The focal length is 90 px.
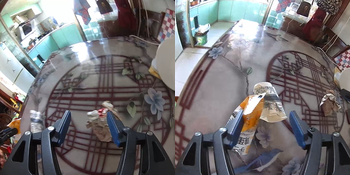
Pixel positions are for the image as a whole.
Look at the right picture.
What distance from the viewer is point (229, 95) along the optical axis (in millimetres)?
216

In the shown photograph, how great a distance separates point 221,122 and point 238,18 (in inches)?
107.59

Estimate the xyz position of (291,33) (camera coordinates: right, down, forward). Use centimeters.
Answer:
(36.3, -68.1, 94.9)

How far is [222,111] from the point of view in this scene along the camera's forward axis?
19.3 centimetres

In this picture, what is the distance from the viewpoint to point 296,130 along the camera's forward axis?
0.274ft

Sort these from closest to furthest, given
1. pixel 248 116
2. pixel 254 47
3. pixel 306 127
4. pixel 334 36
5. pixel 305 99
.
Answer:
pixel 306 127
pixel 248 116
pixel 305 99
pixel 254 47
pixel 334 36

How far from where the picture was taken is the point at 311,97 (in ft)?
0.94

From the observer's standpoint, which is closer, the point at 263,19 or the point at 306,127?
the point at 306,127

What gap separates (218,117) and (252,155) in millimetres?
118

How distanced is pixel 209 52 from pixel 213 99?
7.34 inches

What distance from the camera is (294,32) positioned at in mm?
924

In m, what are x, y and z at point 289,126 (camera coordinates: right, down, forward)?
(0.070, 0.104, 0.213)

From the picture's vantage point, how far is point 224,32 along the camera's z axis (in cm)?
163.8

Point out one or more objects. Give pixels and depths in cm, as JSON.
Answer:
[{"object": "crushed paper cup", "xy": [270, 104], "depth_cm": 18.8}, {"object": "orange snack wrapper", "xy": [252, 116], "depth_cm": 10.7}, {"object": "round table", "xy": [224, 93], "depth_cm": 21.6}]

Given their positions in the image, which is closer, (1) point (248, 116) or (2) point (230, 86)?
(1) point (248, 116)

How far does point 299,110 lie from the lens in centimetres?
24.6

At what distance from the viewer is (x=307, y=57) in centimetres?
41.8

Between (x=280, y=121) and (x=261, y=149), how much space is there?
0.08 meters
